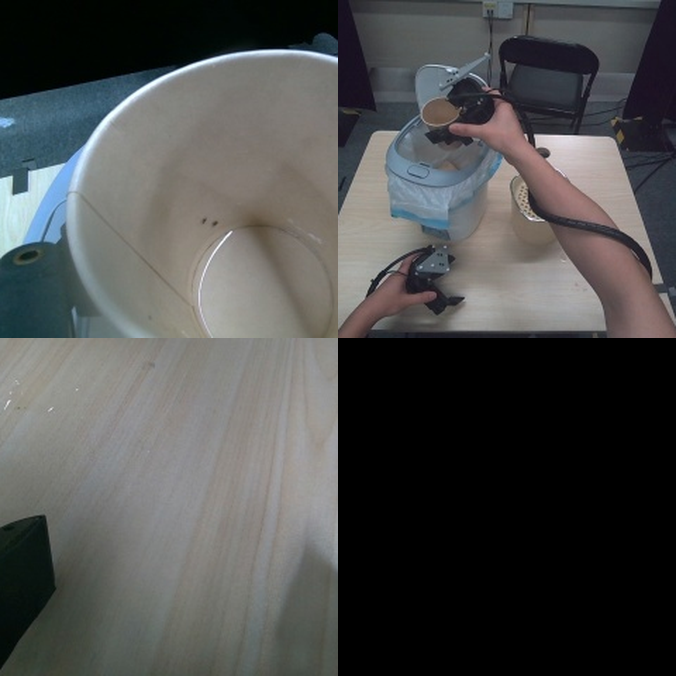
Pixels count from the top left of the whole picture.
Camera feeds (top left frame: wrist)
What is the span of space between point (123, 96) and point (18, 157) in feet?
1.735

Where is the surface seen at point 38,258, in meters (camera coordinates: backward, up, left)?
(-0.069, -0.019, 0.027)

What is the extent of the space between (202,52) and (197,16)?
18.2 cm

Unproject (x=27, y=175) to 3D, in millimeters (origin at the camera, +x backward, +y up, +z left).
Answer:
(-495, -9, 207)

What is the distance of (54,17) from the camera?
3.744 ft

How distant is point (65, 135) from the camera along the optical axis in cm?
144.0

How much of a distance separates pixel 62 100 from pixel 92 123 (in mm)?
229

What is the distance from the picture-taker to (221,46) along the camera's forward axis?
4.663 feet

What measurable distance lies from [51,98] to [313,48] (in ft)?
4.439

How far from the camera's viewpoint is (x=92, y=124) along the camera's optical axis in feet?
4.808

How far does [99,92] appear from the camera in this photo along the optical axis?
5.221ft

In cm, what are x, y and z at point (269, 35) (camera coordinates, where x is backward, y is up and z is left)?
(-142.4, 64.8, -48.7)

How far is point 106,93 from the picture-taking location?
5.191ft

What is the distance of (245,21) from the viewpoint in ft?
4.384

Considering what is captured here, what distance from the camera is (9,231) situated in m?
0.443

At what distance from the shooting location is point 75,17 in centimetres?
115.8
